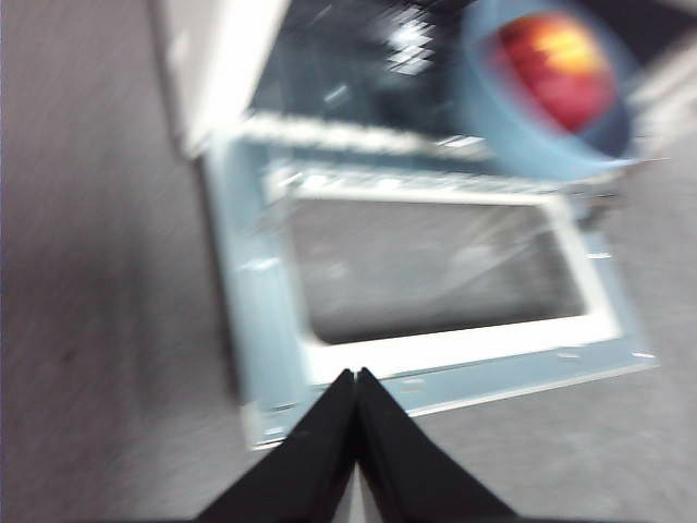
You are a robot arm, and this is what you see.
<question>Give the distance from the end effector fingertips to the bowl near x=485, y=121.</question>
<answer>251mm.</answer>
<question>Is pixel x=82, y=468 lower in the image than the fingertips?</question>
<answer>Yes.</answer>
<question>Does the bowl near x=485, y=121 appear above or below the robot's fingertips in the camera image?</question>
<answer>Above.</answer>
